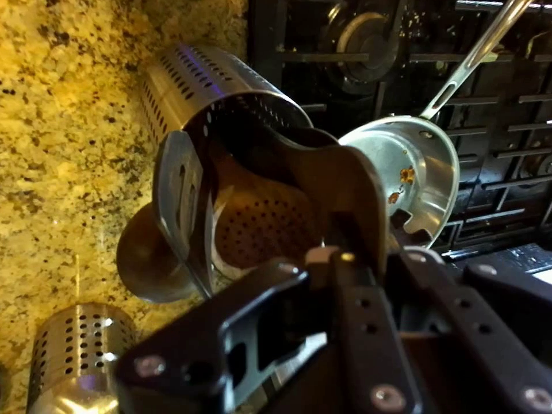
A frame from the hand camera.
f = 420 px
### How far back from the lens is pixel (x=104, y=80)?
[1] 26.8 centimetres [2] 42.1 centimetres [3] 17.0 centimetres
[2] 42.1 centimetres

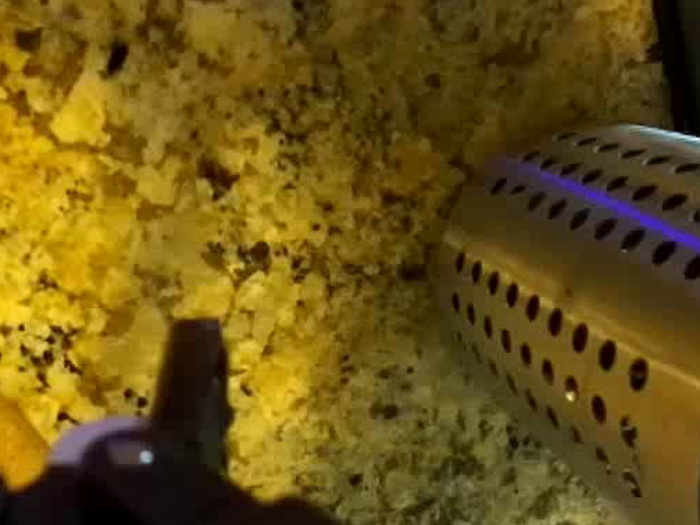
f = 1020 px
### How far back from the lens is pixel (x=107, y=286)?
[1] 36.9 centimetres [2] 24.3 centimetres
[1] 36.9 centimetres

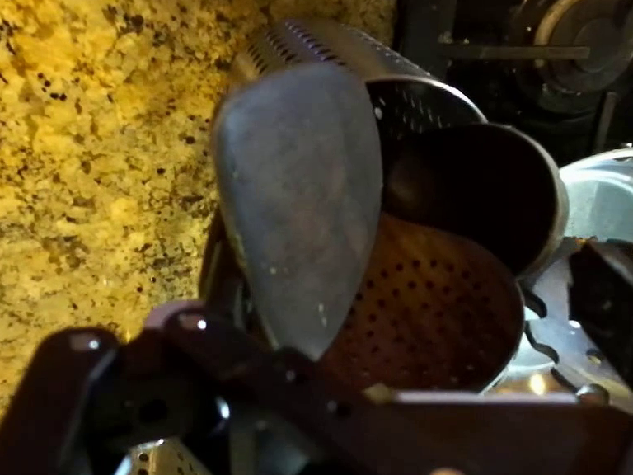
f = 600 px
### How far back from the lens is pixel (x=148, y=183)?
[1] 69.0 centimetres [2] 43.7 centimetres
[2] 43.7 centimetres

